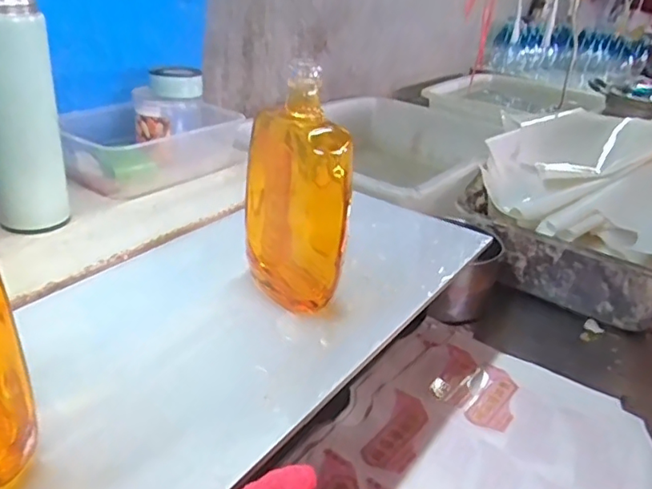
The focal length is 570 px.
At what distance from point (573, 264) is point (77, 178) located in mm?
612

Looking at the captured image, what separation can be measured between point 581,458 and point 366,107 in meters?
0.877

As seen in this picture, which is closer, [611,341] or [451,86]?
[611,341]

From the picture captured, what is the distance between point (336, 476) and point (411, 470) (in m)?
0.065

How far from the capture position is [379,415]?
1.813 feet

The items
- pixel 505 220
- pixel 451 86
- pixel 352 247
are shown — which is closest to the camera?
pixel 352 247

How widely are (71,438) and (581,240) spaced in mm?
719

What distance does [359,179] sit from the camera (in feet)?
2.491

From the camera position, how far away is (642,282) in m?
0.684

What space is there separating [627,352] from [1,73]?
73.0 cm

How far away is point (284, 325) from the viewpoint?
1.529ft

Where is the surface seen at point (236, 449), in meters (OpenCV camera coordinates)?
(-0.056, 0.128, 0.356)

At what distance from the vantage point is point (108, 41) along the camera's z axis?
2.253ft

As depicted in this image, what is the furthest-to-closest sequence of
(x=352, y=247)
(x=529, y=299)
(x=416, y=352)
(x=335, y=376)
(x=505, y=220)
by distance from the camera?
(x=505, y=220) → (x=529, y=299) → (x=416, y=352) → (x=352, y=247) → (x=335, y=376)

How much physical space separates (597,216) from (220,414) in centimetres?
62.9

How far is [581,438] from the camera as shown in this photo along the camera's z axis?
1.812 ft

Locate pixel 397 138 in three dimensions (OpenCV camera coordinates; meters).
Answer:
(0.151, -0.223, 1.197)

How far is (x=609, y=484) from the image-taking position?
0.501 meters

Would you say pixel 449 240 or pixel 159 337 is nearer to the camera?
pixel 159 337

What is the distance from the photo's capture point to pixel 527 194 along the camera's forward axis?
0.938 meters

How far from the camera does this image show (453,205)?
0.810 metres

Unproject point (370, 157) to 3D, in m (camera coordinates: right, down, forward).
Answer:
(0.100, -0.196, 1.287)

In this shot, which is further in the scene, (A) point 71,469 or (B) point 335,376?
(B) point 335,376
